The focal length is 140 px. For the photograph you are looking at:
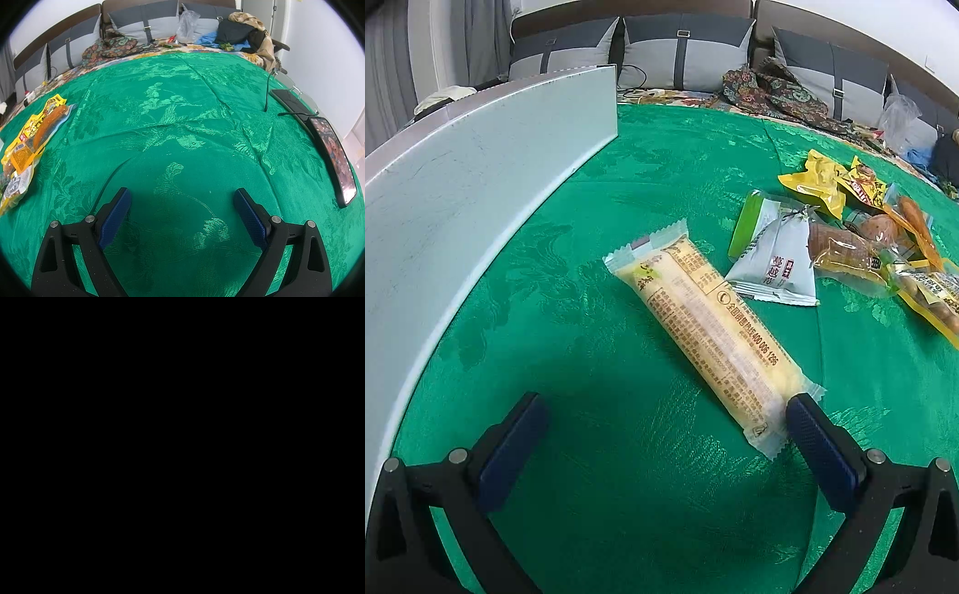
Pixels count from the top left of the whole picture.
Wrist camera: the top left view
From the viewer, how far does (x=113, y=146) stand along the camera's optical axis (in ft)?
0.493

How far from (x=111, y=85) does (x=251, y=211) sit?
1.044ft

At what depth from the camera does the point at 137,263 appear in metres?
0.081

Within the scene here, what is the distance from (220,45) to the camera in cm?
74.4

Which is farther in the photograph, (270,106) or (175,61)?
(175,61)

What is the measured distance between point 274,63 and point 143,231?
1.163 m

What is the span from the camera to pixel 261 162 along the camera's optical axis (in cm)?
13.3

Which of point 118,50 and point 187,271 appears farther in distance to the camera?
point 118,50

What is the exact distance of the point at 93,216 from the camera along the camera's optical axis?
2.65 inches

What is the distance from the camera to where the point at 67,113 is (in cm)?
19.4

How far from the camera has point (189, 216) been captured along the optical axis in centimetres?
10.6

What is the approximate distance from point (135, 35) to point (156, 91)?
0.998 metres

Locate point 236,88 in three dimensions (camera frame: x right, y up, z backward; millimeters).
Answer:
(104, 116, -229)

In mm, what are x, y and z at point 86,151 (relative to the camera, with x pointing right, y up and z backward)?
(-116, -1, -146)

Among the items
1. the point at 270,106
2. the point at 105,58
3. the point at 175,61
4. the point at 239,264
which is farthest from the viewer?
the point at 105,58

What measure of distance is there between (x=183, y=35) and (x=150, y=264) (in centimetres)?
121.3

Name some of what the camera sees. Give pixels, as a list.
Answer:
- dark smartphone (333, 155)

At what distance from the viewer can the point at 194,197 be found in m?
0.115
